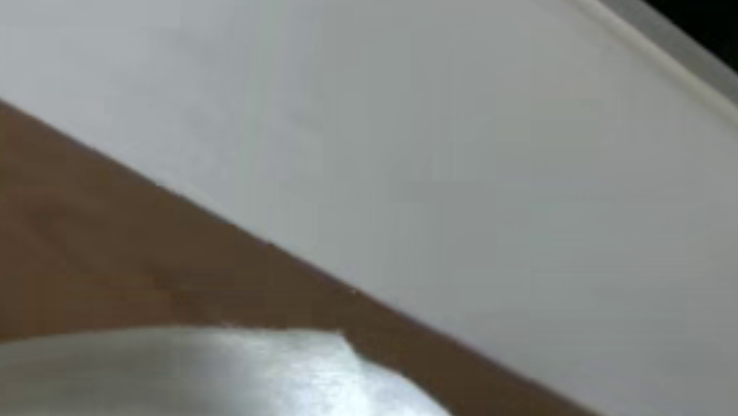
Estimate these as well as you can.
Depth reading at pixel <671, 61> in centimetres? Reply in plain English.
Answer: The camera sees pixel <671, 61> at a depth of 71.3 centimetres.
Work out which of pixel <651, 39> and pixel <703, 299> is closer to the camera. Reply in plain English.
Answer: Of pixel <651, 39> and pixel <703, 299>, the one in front from the camera's view is pixel <651, 39>.
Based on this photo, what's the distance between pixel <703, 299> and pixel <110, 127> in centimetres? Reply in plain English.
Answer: As the crow flies, pixel <703, 299> to pixel <110, 127> is 59.2 centimetres.
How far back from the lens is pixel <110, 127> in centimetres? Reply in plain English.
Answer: The distance between the lens and pixel <110, 127> is 75.9 centimetres.
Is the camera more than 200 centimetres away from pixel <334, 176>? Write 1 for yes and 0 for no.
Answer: 0
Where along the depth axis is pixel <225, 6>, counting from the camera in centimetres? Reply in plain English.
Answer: Pixel <225, 6> lies at roughly 68.3 centimetres from the camera.
